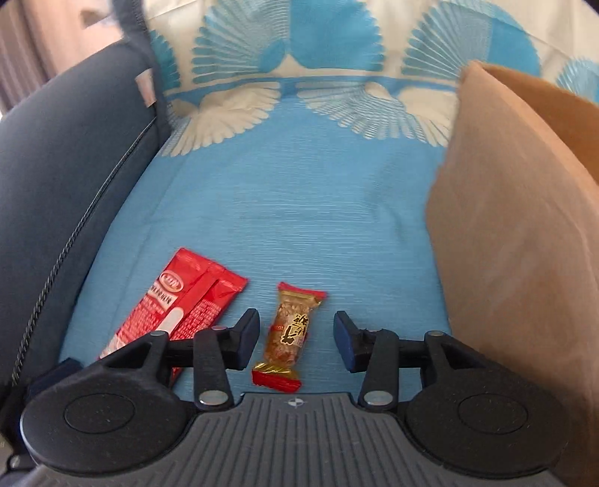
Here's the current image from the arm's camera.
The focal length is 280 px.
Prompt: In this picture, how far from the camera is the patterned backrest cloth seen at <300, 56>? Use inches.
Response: Roughly 12.3 inches.

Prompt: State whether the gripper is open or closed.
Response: The gripper is open, with a clear gap between its two black fingers.

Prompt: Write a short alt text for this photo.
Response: A robot gripper reaches toward small wrapped snacks on a blue cloth, with a brown paper bag to the right.

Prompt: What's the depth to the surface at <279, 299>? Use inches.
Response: It's 7.0 inches away.

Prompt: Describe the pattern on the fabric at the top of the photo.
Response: It has fan-like, feathery shapes in blue and cream.

